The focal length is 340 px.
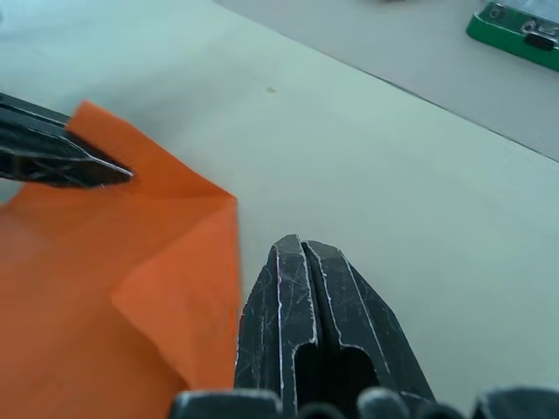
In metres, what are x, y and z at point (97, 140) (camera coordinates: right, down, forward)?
(-0.087, -0.031, 0.161)

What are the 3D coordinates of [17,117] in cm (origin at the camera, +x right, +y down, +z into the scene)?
(-11.1, -3.8, 14.4)

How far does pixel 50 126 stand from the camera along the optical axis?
0.496 feet

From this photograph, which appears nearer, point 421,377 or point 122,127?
point 421,377

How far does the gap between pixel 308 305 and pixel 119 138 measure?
0.14 metres

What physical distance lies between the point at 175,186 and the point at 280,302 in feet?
0.38

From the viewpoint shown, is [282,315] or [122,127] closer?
[282,315]

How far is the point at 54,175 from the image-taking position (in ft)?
0.51

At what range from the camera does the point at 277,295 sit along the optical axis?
0.218 feet

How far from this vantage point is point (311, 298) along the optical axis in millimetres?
66

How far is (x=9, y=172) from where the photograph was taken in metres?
0.14

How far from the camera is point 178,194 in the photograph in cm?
16.4

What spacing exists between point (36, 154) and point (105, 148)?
2.8cm

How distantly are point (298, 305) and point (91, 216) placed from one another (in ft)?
0.44

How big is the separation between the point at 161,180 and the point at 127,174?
0.02 m

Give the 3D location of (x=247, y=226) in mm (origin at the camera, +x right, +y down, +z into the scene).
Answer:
(-15, 9, 160)

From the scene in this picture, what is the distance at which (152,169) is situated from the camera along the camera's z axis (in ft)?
0.54

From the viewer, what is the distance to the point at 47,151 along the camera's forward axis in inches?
5.72

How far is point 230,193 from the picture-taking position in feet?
0.56

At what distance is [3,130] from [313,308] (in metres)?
0.15

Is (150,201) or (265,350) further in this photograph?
(150,201)
